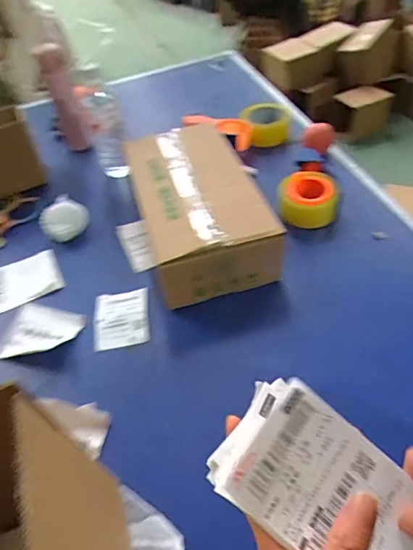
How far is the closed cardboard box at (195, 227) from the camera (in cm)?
75.8
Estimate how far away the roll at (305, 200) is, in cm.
79.2
